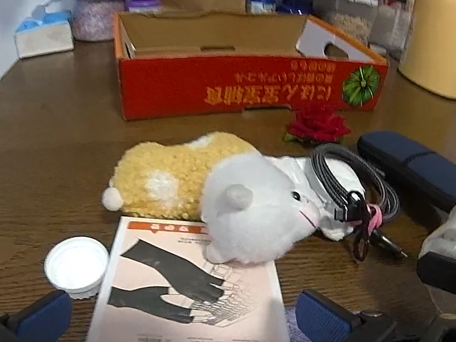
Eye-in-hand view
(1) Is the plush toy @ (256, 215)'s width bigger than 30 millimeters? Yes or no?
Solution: yes
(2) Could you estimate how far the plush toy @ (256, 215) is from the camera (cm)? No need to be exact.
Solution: around 17 centimeters
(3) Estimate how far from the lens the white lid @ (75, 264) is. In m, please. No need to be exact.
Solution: around 0.21 meters
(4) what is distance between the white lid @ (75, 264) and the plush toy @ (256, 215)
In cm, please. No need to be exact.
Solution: around 12 centimeters
